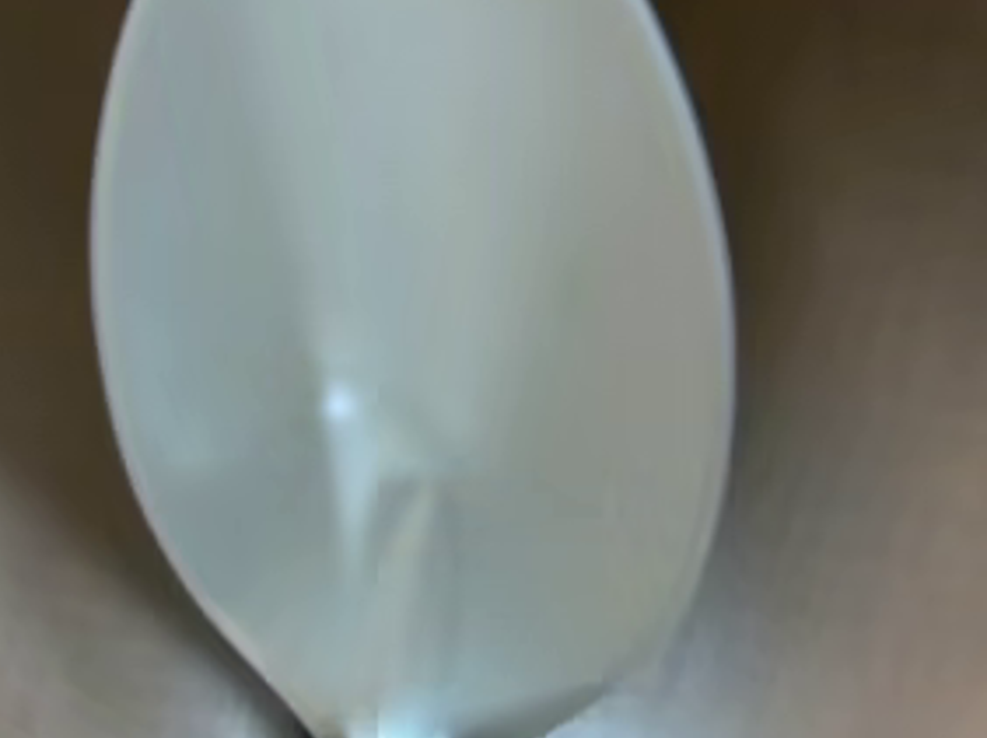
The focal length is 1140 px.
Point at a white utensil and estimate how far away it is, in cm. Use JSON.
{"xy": [414, 260], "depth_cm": 6.9}
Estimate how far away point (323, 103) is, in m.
0.065
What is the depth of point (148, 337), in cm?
7.4
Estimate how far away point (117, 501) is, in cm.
8.6
